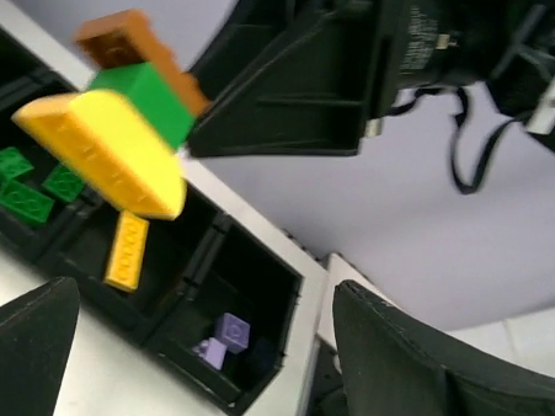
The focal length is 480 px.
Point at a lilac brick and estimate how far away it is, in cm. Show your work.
Location: (233, 330)
Opposite edges: (219, 318), (248, 345)
Span in the image = √((248 − 219)² + (345 − 318)²) = 40 px
Real span ≈ 4.3 cm
Distance from the camera = focal length × real span / span in the image = 480 × 4.3 / 40 = 51.6 cm
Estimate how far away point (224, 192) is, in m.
0.702
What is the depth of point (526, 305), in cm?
73.9
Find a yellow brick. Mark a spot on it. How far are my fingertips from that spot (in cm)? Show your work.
Where the fingertips would meet: pixel (201, 289), depth ≈ 14.9 cm
Yellow brick: pixel (123, 268), depth ≈ 49.2 cm
Forward = object depth − fingertip depth = 49.2 − 14.9 = 34.3 cm
Right of the fingertips ≈ -9.2 cm
Down from the fingertips ≈ 1.9 cm
Total distance = √(forward² + right² + down²) = √(34.3² + (-9.2)² + 1.9²) = 35.6 cm
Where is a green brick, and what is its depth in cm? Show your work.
Location: (138, 81)
Opposite edges: (110, 69), (190, 127)
Span in the image = √((190 − 110)² + (127 − 69)²) = 99 px
Real span ≈ 3.7 cm
Distance from the camera = focal length × real span / span in the image = 480 × 3.7 / 99 = 17.9 cm
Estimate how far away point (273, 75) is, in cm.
19.7
